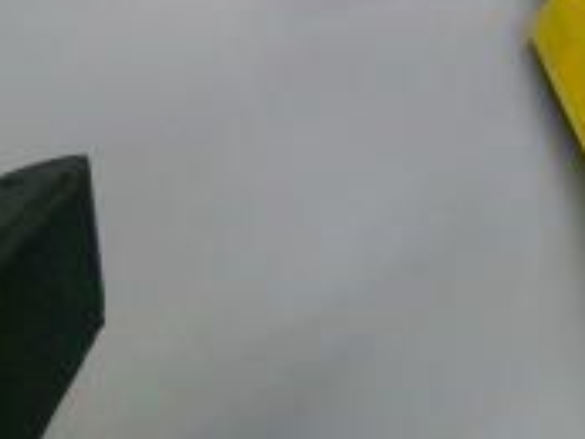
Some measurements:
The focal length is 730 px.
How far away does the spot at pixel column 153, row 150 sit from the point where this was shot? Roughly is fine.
approx. 19 centimetres
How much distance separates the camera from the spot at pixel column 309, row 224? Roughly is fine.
approx. 18 centimetres
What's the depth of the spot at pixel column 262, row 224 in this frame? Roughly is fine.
approx. 18 centimetres
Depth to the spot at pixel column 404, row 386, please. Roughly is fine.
approx. 16 centimetres
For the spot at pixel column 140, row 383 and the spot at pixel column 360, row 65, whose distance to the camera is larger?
the spot at pixel column 360, row 65
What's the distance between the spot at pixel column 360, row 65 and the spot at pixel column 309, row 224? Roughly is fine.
approx. 6 centimetres
